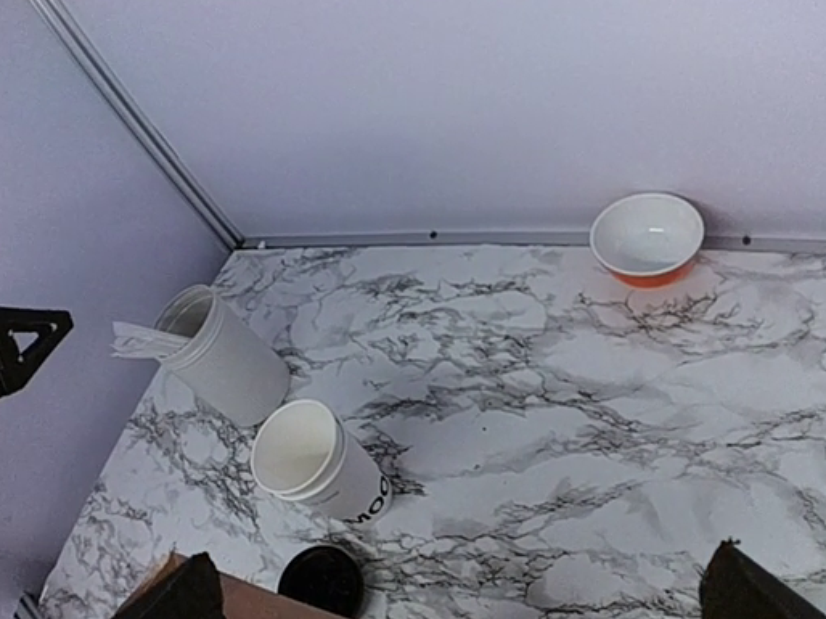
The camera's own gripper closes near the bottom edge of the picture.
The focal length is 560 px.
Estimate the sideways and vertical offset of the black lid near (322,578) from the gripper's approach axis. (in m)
left by 0.128, then down by 0.346
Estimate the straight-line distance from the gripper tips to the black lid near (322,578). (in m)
0.448
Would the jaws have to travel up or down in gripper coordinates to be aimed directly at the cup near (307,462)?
down
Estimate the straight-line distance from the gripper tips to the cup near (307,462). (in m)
0.383
